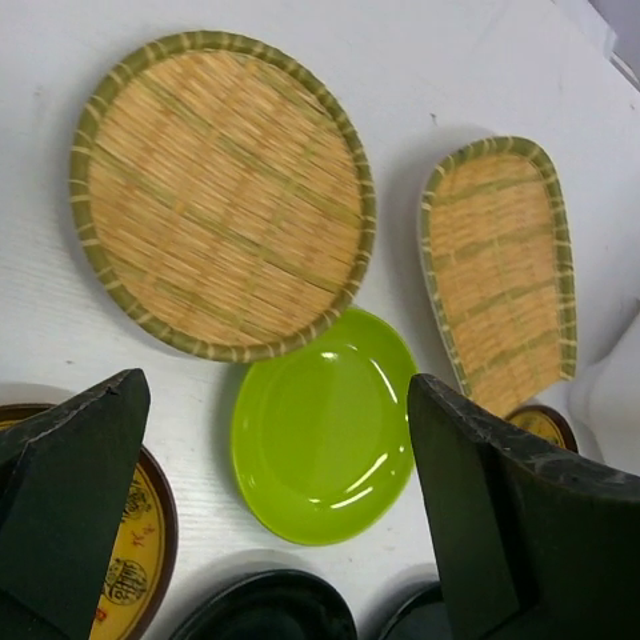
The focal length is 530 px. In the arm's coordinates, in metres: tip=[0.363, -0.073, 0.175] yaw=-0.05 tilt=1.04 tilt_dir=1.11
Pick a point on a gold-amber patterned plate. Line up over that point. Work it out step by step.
Gold-amber patterned plate: pixel (139, 572)
Where the gripper would land: (122, 364)
Error right in the picture ≈ 0.009 m
Error up in the picture ≈ -0.111 m
Picture right, in the arm's axes = (cos(yaw), sin(yaw)) = (cos(-0.05), sin(-0.05)) = (0.999, -0.050)
Picture up, in the arm's axes = (-sin(yaw), cos(yaw)) = (0.050, 0.999)
Move = error right × picture right + error up × picture up = 0.009 × (0.999, -0.050) + (-0.111) × (0.050, 0.999) = (0.003, -0.111) m
Target = tip + move = (0.363, -0.073) + (0.003, -0.111) = (0.366, -0.184) m
Distance to move = √(0.003² + (-0.111)²) = 0.111 m
Lined up to begin with (within 0.02 m)? 0.111 ≥ 0.02, so no
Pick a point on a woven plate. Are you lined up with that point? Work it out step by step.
Woven plate: pixel (222, 196)
Where the gripper would land: (122, 364)
Error right in the picture ≈ 0.048 m
Error up in the picture ≈ 0.094 m
Picture right, in the arm's axes = (cos(yaw), sin(yaw)) = (cos(-0.05), sin(-0.05)) = (0.999, -0.050)
Picture up, in the arm's axes = (-sin(yaw), cos(yaw)) = (0.050, 0.999)
Move = error right × picture right + error up × picture up = 0.048 × (0.999, -0.050) + 0.094 × (0.050, 0.999) = (0.053, 0.092) m
Target = tip + move = (0.363, -0.073) + (0.053, 0.092) = (0.416, 0.019) m
Distance to move = √(0.053² + 0.092²) = 0.106 m
Lined up (within 0.02 m)? 0.106 ≥ 0.02, so no
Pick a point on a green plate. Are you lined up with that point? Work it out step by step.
Green plate: pixel (323, 459)
Where the gripper would land: (122, 364)
Error right in the picture ≈ 0.127 m
Error up in the picture ≈ -0.064 m
Picture right, in the arm's axes = (cos(yaw), sin(yaw)) = (cos(-0.05), sin(-0.05)) = (0.999, -0.050)
Picture up, in the arm's axes = (-sin(yaw), cos(yaw)) = (0.050, 0.999)
Move = error right × picture right + error up × picture up = 0.127 × (0.999, -0.050) + (-0.064) × (0.050, 0.999) = (0.124, -0.070) m
Target = tip + move = (0.363, -0.073) + (0.124, -0.070) = (0.487, -0.143) m
Distance to move = √(0.124² + (-0.070)²) = 0.142 m
Lined up (within 0.02 m)? 0.142 ≥ 0.02, so no
